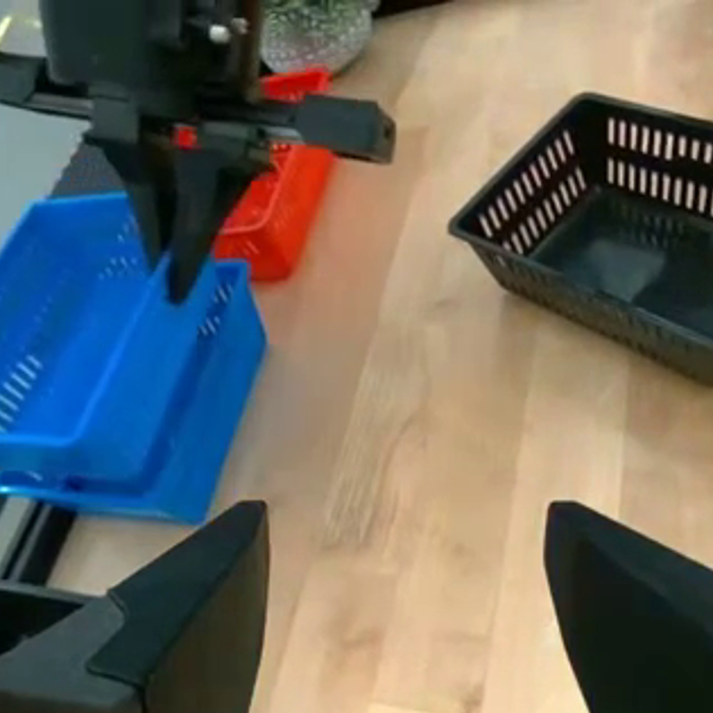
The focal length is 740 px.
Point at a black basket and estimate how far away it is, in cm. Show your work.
Pixel: (662, 218)
Edges: (604, 332), (705, 122)
Size in pixels = sqrt((705 - 604)^2 + (332 - 122)^2) = 233 px
Real size ≈ 11.2 cm
Depth = focal length * real size / size in pixels = 740 * 11.2 / 233 = 35.6 cm
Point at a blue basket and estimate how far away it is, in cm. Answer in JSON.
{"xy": [48, 388], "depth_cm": 41.8}
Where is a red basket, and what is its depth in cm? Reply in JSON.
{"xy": [268, 225], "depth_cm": 43.7}
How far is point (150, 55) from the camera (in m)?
0.25
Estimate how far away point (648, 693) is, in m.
0.08
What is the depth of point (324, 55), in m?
0.56
